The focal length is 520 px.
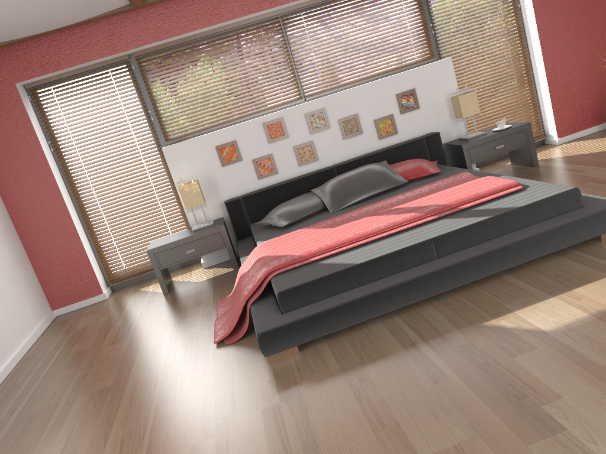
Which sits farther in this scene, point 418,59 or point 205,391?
point 418,59

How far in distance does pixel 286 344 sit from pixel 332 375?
360 mm

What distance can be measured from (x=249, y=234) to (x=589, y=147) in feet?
11.1

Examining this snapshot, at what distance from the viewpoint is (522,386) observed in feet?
6.45

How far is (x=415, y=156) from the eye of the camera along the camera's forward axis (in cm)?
502

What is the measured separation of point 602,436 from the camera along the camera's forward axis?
162 centimetres

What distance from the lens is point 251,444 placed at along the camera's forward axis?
6.98 ft

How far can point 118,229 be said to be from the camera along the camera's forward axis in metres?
5.20

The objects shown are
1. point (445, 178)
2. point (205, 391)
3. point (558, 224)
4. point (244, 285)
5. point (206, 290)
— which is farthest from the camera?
point (206, 290)

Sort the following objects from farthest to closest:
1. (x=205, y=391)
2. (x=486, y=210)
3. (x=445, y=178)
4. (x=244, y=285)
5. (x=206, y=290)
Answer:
(x=206, y=290), (x=445, y=178), (x=244, y=285), (x=486, y=210), (x=205, y=391)

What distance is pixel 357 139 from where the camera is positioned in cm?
509

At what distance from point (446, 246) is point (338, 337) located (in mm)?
796

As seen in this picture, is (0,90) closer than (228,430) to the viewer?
No

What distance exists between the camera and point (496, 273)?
9.78 ft

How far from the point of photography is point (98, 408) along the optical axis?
2.86m

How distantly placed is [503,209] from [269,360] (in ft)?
5.19

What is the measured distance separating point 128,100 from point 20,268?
1.80m

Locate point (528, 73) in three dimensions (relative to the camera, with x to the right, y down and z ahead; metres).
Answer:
(2.38, -1.62, 5.53)

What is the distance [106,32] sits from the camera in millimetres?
4634

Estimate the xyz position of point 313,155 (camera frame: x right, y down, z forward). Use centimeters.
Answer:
(11, -69, 504)

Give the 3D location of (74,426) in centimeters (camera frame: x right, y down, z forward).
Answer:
(-119, 104, 274)

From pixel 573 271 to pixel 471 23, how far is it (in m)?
3.52
